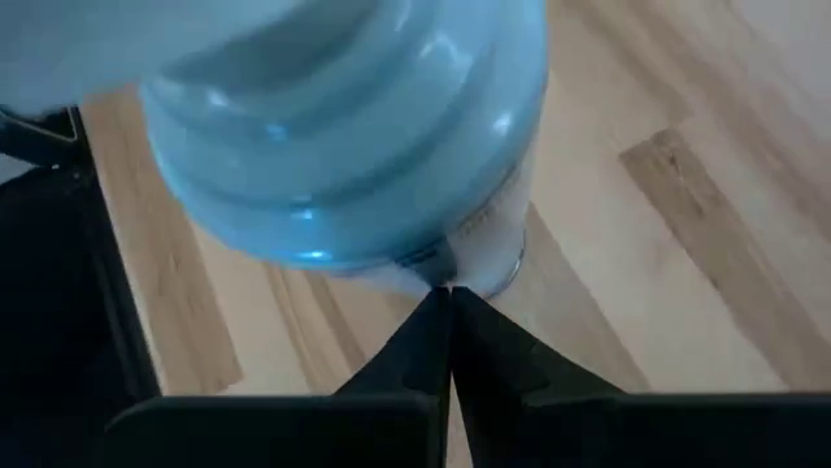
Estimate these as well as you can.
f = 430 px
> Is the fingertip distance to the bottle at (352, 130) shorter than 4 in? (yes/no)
Yes.
